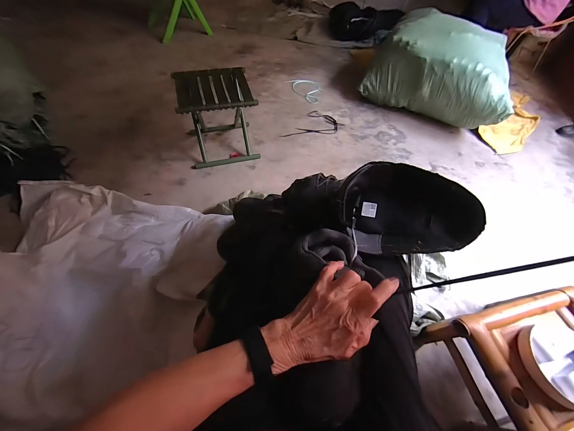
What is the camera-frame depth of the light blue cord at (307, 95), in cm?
154.8
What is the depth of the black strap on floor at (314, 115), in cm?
136.8
